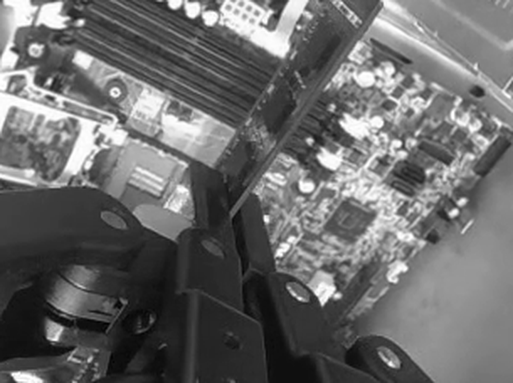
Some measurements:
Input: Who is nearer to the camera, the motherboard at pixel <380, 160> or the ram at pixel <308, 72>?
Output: the ram
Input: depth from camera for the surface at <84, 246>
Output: 10.3 cm
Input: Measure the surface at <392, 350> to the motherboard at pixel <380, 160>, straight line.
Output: 25.1 cm
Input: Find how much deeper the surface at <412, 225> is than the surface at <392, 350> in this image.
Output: 26.5 cm
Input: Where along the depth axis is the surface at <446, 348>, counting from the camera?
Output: 34.0 cm
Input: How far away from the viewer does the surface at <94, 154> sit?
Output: 34.7 cm
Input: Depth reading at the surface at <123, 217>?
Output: 11.5 cm
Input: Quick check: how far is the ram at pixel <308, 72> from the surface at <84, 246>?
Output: 6.4 cm
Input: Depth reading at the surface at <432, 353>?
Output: 34.7 cm
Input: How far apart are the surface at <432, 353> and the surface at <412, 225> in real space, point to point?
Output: 7.4 cm
